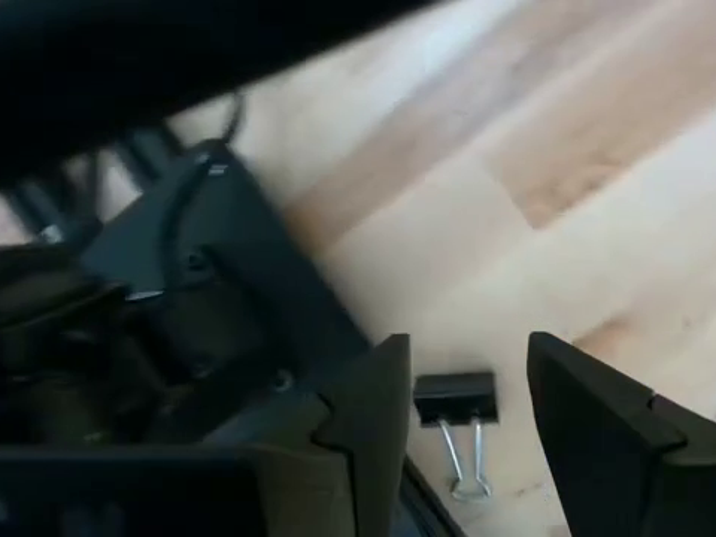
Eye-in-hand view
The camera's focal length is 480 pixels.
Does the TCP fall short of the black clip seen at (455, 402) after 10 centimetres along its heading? No.
